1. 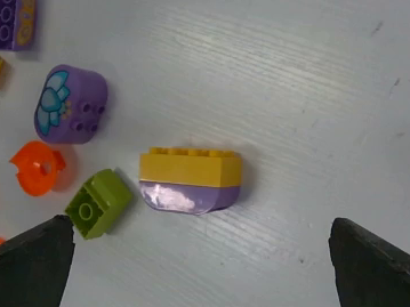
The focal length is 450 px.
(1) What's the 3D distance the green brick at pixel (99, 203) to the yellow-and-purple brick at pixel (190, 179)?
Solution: 8.6 centimetres.
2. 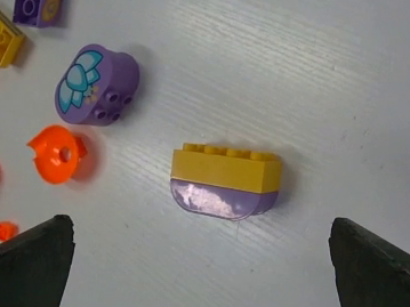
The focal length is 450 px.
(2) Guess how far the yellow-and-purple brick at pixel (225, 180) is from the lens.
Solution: 27.2 centimetres.
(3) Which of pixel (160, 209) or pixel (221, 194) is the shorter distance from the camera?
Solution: Pixel (221, 194).
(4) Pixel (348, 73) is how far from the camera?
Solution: 26.8 centimetres.
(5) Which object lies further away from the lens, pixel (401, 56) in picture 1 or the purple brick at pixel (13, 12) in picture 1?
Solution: The purple brick at pixel (13, 12) in picture 1.
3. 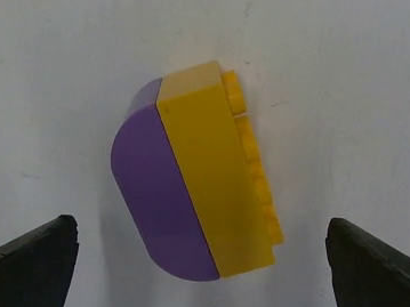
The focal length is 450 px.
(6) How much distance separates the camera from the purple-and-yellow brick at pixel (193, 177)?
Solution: 13.5 centimetres.
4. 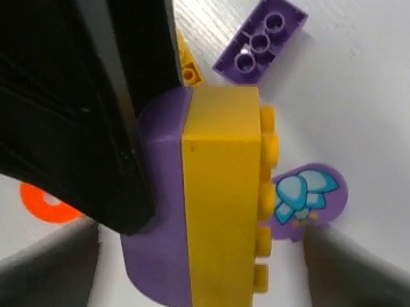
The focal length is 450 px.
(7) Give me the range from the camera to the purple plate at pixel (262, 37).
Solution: 29.5 centimetres.
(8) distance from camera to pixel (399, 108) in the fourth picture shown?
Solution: 29.8 centimetres.
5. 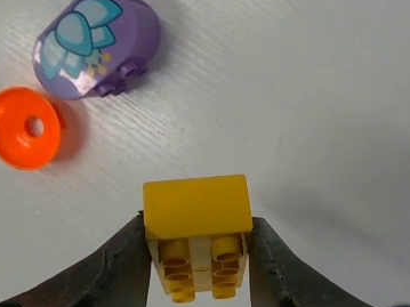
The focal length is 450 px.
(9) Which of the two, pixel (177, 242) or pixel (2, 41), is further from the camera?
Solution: Pixel (2, 41).
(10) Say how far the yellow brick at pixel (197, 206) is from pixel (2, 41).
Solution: 19.5 centimetres.
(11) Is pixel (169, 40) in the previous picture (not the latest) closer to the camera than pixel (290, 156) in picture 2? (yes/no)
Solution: Yes.
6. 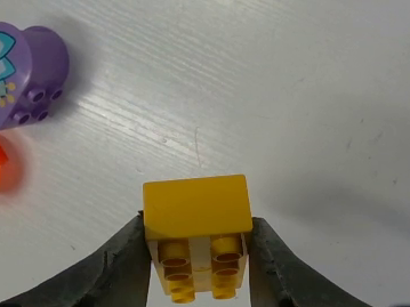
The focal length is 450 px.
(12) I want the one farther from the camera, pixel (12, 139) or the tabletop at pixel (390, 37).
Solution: Pixel (12, 139).
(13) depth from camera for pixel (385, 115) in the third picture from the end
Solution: 29.9 centimetres.
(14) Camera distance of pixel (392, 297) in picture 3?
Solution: 9.1 centimetres.
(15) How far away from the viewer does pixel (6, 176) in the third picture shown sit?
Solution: 16.8 centimetres.
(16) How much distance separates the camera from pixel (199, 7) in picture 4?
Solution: 32.3 centimetres.
